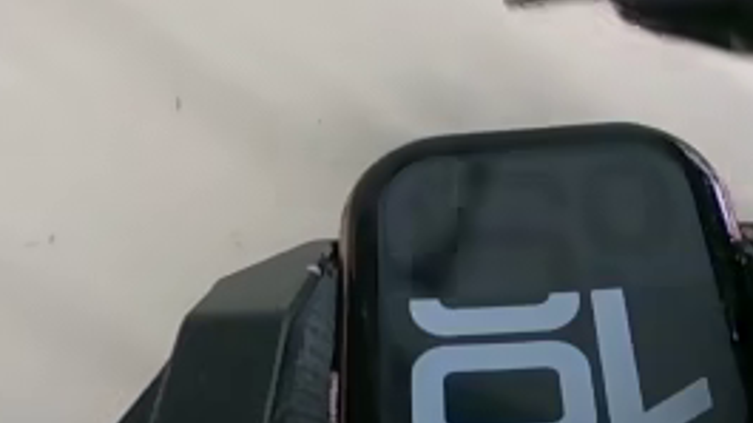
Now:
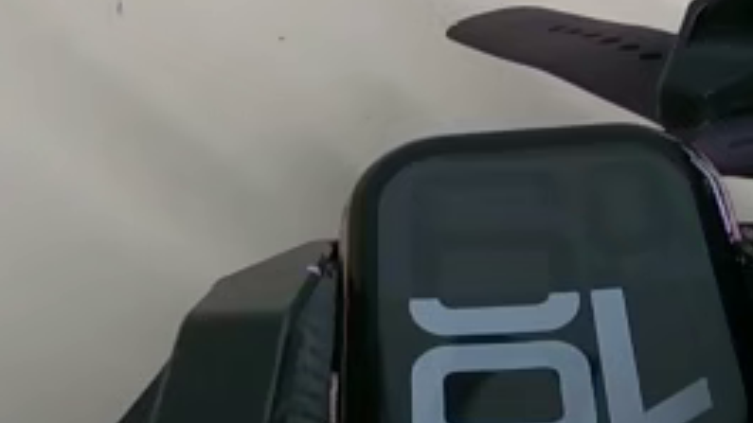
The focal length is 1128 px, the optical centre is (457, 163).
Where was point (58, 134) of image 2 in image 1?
[129, 207]
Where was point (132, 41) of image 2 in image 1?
[187, 131]
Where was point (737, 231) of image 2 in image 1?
on the gripper
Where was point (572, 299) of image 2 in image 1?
moved
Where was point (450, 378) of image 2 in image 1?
moved
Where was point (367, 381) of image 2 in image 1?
on the gripper
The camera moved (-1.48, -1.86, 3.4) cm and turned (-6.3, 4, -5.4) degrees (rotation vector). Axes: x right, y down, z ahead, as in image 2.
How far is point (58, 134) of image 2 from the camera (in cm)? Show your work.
Same point in image 1: (129, 207)
Lens distortion: small
With the camera's turn undone = (129, 207) rotated by (6.3, -4, 5.4) degrees = (44, 47)
Parallax in y = 47 - 134 = -87 px
Pixels from centre = 47 - 163 = -116 px
Depth = (focal length * move down - pixels from centre * move ahead) / parallax = (1128 * (-1.86) - (-116) * 3.4) / (-87) = (-2098.08 - (-394.4)) / (-87) = -1703.68 / (-87) = 19.6 cm
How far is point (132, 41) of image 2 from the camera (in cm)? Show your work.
Same point in image 1: (187, 131)
Lens distortion: small
With the camera's turn undone = (187, 131) rotated by (6.3, -4, 5.4) degrees = (109, -26)
Parallax in y = -26 - 41 = -67 px
Pixels from centre = -26 - 163 = -189 px
Depth = (focal length * move down - pixels from centre * move ahead) / parallax = (1128 * (-1.86) - (-189) * 3.4) / (-67) = (-2098.08 - (-642.6)) / (-67) = -1455.48 / (-67) = 21.7 cm
